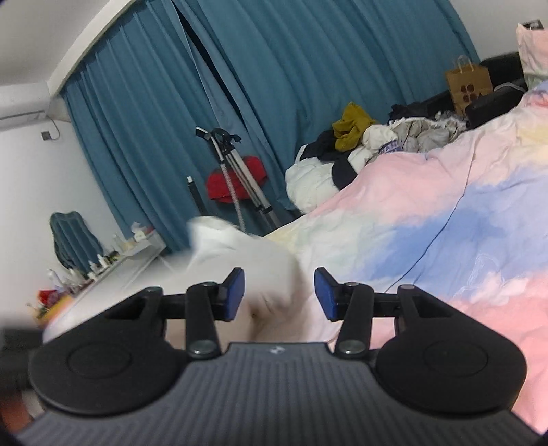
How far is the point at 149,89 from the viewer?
1.550m

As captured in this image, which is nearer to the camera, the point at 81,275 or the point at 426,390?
the point at 426,390

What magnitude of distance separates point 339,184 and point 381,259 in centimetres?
75.1

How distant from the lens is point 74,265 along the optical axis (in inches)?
51.54

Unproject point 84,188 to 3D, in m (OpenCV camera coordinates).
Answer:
(-1.658, -0.214, 1.698)

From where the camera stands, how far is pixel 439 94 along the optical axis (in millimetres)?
1284

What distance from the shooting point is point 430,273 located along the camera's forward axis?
0.940 ft

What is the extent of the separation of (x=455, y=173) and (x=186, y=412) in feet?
1.881

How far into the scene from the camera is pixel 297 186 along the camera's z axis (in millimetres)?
1252

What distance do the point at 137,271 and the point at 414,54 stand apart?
2370 mm

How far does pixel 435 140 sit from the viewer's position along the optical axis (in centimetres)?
93.6

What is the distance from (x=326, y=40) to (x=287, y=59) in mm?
287

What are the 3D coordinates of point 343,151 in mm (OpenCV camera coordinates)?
(317, -308, 1201)

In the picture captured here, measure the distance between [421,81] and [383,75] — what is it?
0.895 ft

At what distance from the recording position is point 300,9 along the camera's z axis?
125.2cm

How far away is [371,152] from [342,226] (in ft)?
2.275

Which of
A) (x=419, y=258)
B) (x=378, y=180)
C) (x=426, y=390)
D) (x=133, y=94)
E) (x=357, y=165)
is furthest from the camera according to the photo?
(x=133, y=94)

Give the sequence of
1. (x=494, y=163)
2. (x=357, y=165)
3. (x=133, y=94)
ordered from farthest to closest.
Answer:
1. (x=133, y=94)
2. (x=357, y=165)
3. (x=494, y=163)

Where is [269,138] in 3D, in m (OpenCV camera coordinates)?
(-0.062, -0.488, 1.603)

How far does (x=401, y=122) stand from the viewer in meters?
1.056

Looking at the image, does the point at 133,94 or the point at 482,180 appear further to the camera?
the point at 133,94

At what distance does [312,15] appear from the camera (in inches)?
49.73

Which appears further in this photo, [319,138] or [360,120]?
[319,138]
